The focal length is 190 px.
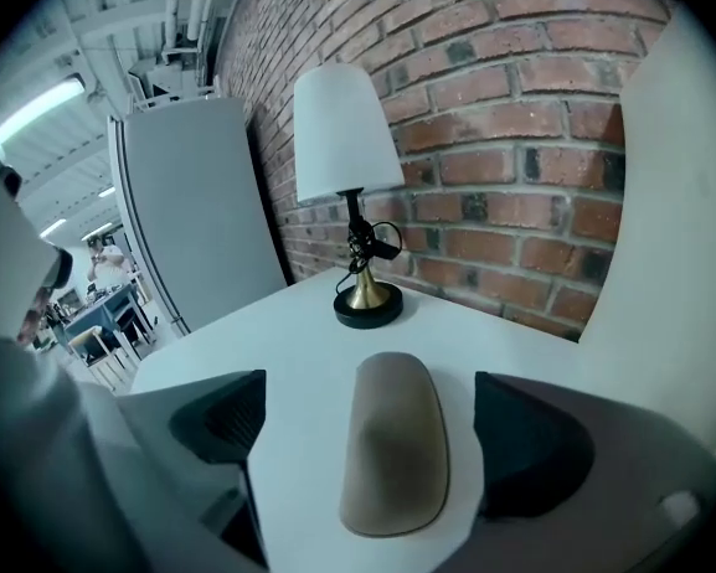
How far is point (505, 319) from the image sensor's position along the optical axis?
0.871 feet

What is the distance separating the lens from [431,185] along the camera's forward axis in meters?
0.271

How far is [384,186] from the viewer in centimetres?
22.4

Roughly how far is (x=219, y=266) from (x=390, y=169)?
0.767 meters

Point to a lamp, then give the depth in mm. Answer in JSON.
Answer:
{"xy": [345, 149], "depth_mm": 182}

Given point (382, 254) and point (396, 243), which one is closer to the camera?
point (382, 254)

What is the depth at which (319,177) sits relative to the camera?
0.198m

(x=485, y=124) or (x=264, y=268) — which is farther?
(x=264, y=268)

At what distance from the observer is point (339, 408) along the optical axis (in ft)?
0.634

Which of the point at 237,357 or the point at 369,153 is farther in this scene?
the point at 237,357

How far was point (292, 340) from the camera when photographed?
313 mm

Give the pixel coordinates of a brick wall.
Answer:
(525, 124)

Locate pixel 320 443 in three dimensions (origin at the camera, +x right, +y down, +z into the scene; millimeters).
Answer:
(-39, 161, 160)

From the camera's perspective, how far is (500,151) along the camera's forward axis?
0.174 meters

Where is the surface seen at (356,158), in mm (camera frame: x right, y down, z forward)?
(-2, -144, 185)

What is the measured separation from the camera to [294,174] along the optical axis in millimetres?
566

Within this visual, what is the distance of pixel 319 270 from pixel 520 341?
0.653 metres

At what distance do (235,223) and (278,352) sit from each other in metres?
0.648

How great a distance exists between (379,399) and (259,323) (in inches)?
13.15
